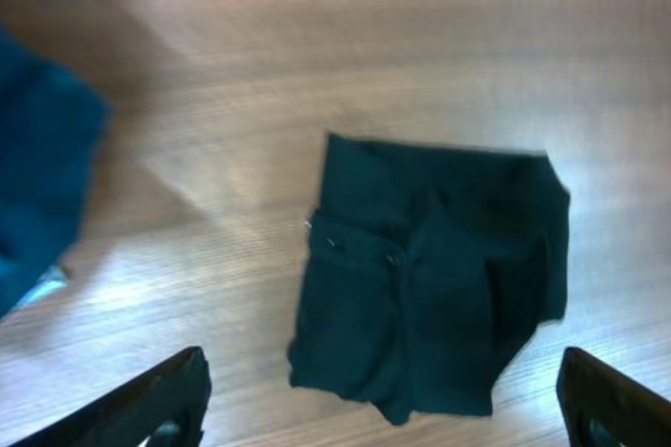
What's the sideways correction so the jaws line up with the cloth near column 434, row 277?
Laterally, the cloth near column 434, row 277 lies away from the gripper tips by 32 mm to the right.
How far ahead of the fingertips is the cloth near column 434, row 277, measured along the gripper's pointing direction?
The remaining forward travel before the fingers are even with the cloth near column 434, row 277 is 156 mm.
